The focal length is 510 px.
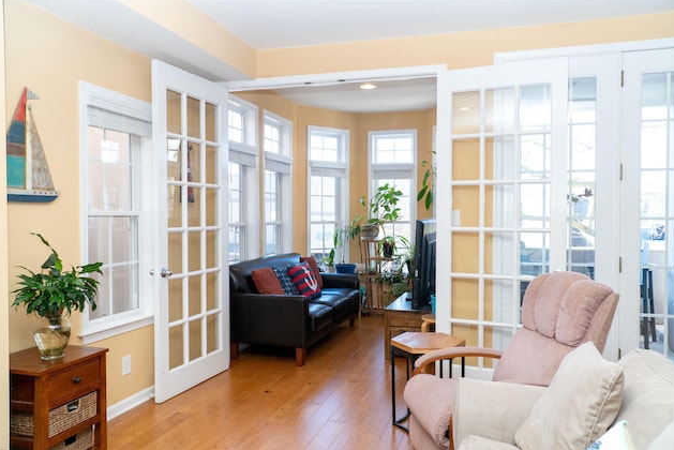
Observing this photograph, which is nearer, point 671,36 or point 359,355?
point 671,36

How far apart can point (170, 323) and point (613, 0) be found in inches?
143

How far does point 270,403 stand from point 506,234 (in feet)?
6.66

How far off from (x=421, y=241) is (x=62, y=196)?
2.59 metres

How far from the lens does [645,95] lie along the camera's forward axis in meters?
3.47

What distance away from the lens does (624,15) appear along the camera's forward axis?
3.46 m

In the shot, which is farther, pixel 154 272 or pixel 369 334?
pixel 369 334

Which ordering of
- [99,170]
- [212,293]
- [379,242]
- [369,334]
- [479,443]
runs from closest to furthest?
1. [479,443]
2. [99,170]
3. [212,293]
4. [369,334]
5. [379,242]

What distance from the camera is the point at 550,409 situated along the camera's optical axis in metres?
1.69

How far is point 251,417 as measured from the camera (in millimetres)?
3272

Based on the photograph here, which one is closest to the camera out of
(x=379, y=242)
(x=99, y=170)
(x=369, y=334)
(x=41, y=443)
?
(x=41, y=443)

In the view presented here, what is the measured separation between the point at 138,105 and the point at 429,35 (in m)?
2.17

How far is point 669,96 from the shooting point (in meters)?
3.43

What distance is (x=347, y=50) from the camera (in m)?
4.00

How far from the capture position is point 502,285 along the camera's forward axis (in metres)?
3.63

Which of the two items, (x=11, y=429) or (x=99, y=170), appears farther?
(x=99, y=170)

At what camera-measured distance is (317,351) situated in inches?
193

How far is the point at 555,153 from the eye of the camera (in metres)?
3.41

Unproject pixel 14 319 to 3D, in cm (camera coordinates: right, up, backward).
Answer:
(-166, -49, -262)

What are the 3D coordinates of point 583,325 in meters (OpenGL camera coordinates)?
(1.08, -0.44, -2.24)

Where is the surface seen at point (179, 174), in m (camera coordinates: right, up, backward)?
(-1.15, 0.37, -3.72)

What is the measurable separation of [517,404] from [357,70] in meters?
2.81

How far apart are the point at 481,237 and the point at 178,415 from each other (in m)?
2.38
